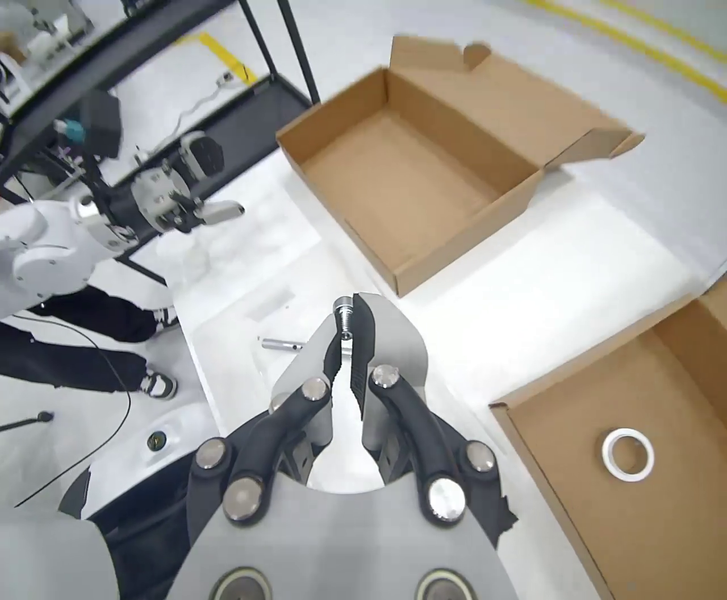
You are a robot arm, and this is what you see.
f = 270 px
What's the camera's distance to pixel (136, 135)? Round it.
roughly 176 centimetres
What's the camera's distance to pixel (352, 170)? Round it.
roughly 46 centimetres
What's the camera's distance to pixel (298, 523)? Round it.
roughly 5 centimetres
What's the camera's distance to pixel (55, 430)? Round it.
roughly 107 centimetres
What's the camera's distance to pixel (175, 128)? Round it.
roughly 166 centimetres
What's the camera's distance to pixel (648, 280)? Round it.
roughly 30 centimetres
